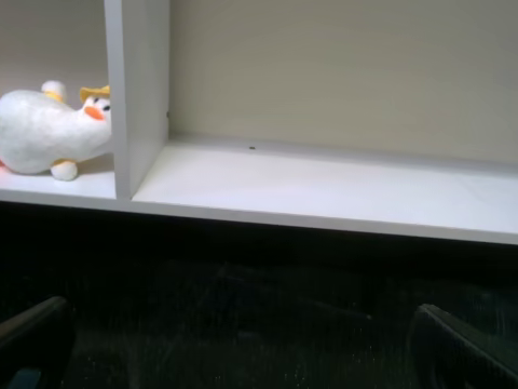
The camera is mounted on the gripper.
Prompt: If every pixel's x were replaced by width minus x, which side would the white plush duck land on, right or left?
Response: Right

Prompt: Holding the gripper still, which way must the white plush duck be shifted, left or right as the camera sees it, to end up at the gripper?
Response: Right

